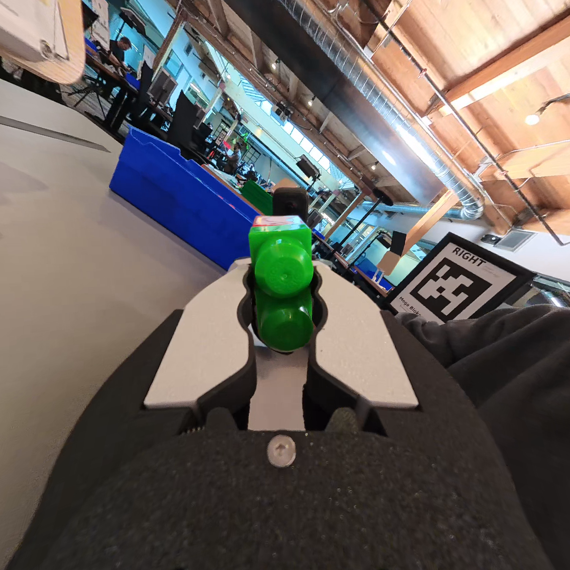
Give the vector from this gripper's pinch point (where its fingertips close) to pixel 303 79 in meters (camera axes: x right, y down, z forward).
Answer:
(0.281, -3.144, 3.519)

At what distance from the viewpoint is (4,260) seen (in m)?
0.180

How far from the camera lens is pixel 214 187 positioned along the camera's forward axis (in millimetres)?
571

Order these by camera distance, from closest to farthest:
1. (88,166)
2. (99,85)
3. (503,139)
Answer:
(88,166), (503,139), (99,85)

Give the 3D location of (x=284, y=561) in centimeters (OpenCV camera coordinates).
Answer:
(0.0, 4.2, 3.7)

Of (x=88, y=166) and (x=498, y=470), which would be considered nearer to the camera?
(x=498, y=470)

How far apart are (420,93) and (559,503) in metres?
4.687

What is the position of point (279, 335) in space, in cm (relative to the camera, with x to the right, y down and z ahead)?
(-0.3, 2.5, 11.8)

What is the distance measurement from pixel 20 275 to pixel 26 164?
0.216 meters

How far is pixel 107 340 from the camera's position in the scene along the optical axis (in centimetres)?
18.4

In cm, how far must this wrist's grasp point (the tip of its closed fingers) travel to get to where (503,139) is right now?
475.5

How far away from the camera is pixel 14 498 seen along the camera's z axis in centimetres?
10.1

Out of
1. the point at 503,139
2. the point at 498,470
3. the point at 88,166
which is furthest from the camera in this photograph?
the point at 503,139

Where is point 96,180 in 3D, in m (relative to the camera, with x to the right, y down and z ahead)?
(-0.305, -0.170, 0.388)

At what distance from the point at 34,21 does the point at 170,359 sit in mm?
334

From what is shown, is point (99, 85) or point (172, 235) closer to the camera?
point (172, 235)

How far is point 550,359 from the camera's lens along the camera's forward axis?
0.307 m

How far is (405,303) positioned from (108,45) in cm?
450.5

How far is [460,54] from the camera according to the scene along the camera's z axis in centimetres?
277.8

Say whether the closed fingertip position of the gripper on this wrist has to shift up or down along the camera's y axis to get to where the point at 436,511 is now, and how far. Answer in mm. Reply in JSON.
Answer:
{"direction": "down", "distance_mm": 49}

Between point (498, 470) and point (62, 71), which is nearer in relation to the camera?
point (498, 470)

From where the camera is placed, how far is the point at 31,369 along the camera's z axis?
14.0cm

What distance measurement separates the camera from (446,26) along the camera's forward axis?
8.635ft

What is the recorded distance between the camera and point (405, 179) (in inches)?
166.06

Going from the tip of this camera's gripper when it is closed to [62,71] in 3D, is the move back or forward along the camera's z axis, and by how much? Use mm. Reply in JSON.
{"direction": "forward", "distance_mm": 99}

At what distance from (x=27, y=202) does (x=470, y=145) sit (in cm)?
498.2

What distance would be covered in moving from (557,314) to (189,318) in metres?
0.483
